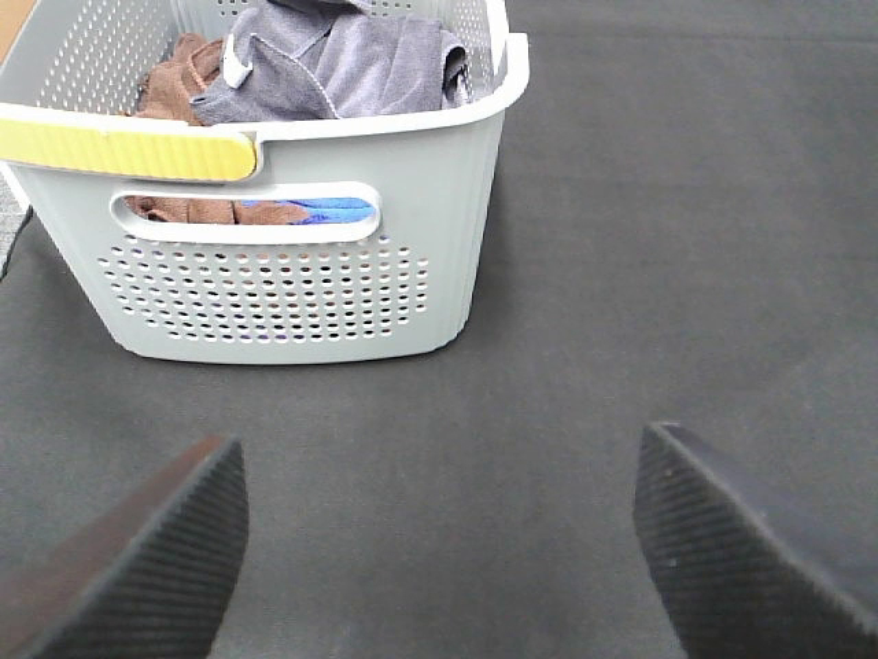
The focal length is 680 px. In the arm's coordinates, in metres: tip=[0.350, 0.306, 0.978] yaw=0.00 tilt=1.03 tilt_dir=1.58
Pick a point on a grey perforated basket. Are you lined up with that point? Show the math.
Grey perforated basket: at (302, 273)
Spot straight below the gripper: below the picture
Gap right in the picture ≈ -0.069 m
Gap up in the picture ≈ 0.184 m
Picture right, in the arm's axes = (cos(yaw), sin(yaw)) = (cos(0.00), sin(0.00)) = (1.000, 0.000)
Picture up, in the arm's axes = (-sin(yaw), cos(yaw)) = (0.000, 1.000)
Move = gap right × picture right + gap up × picture up = -0.069 × (1.000, 0.000) + 0.184 × (0.000, 1.000) = (-0.069, 0.184) m
Target = tip + move = (0.350, 0.306) + (-0.069, 0.184) = (0.281, 0.490) m
Distance to move = √((-0.069)² + 0.184²) = 0.197 m
Lined up (within 0.02 m)? 0.197 ≥ 0.02, so no
